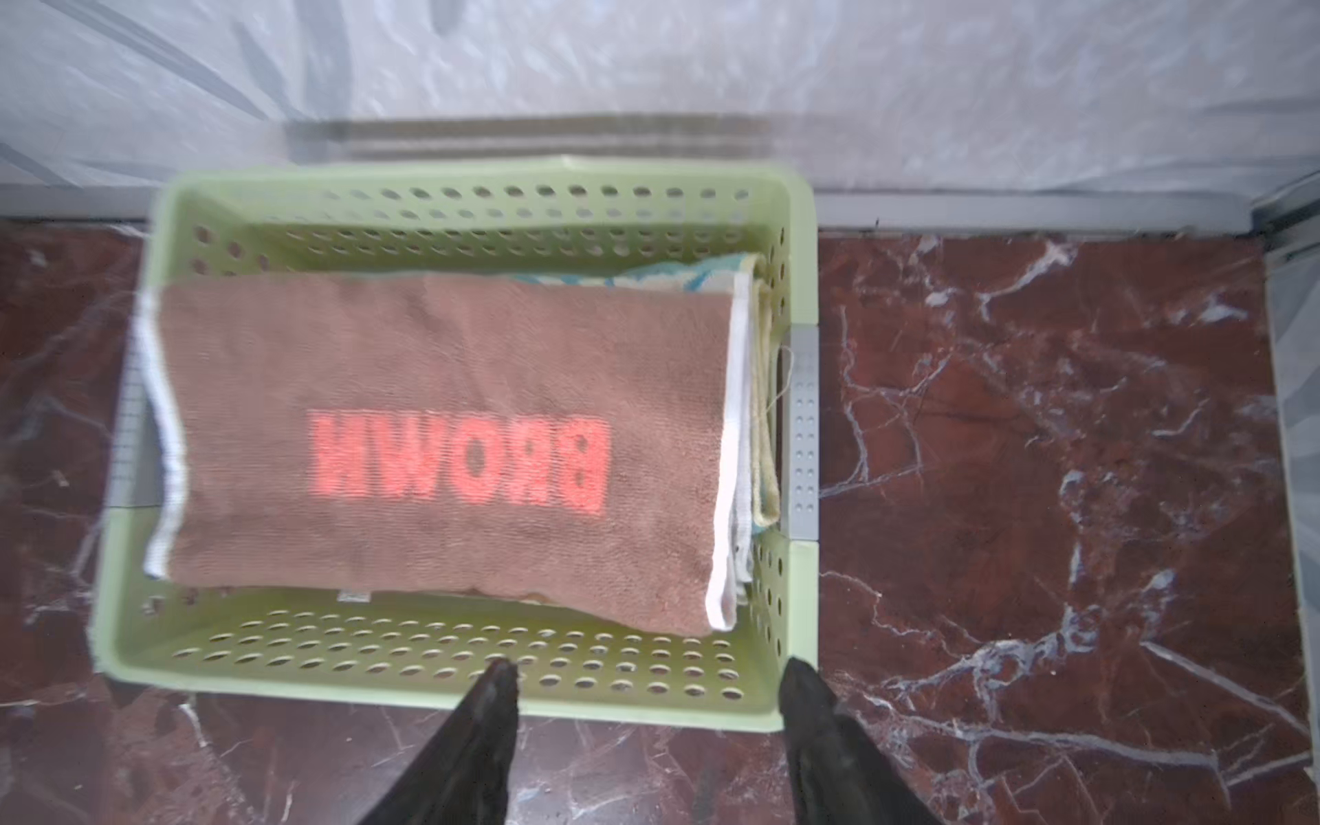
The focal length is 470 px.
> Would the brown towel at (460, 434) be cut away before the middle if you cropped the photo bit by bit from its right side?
No
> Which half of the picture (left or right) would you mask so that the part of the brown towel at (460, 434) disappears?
Left
